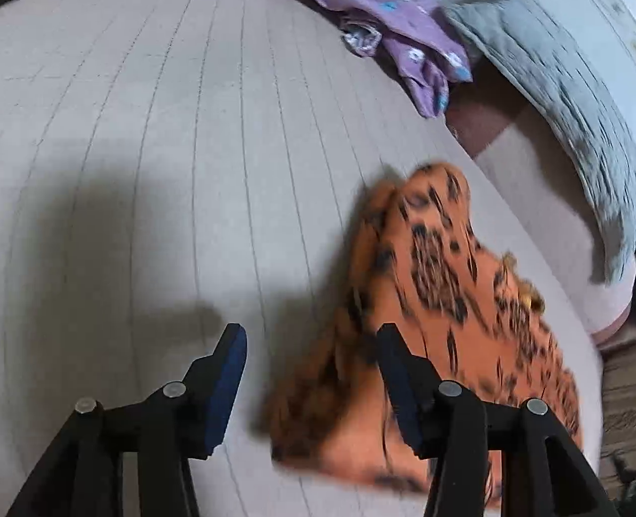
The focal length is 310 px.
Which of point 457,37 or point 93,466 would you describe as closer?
point 93,466

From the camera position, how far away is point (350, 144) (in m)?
0.29

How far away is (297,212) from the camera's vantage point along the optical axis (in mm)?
218

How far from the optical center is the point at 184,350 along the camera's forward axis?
14.3 centimetres

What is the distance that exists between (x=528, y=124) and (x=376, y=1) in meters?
0.35

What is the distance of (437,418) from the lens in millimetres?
69

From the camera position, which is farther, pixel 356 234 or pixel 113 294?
pixel 356 234

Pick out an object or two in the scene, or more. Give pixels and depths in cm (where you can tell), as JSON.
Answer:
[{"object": "grey quilted cloth", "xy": [562, 106]}, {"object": "quilted beige sofa seat", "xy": [134, 156], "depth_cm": 16.5}, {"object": "purple patterned garment", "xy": [361, 15], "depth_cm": 36.7}]

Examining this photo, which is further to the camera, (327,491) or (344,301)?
(344,301)

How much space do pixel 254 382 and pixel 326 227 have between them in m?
0.12

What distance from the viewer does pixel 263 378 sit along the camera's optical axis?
0.16m

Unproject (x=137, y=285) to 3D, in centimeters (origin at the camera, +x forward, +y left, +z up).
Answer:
(14.1, 9.4, -1.5)

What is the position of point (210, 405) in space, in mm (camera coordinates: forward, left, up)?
(71, 28, -38)

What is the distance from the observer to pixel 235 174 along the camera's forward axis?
20.2 centimetres

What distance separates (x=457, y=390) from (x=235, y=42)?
0.36 metres

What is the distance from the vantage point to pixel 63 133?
0.14 metres

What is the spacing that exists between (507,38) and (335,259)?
0.48m

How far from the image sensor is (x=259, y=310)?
174 mm
